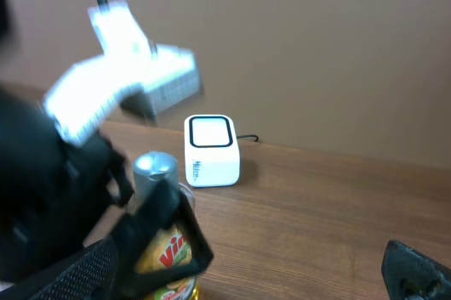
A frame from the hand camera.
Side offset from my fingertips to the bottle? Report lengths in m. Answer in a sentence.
Laterally, the bottle lies away from the gripper tips by 0.06 m left.
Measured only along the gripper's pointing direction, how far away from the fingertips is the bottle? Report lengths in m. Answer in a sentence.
Projected onto the approach axis, the distance from the fingertips to the bottle comes to 0.08 m.
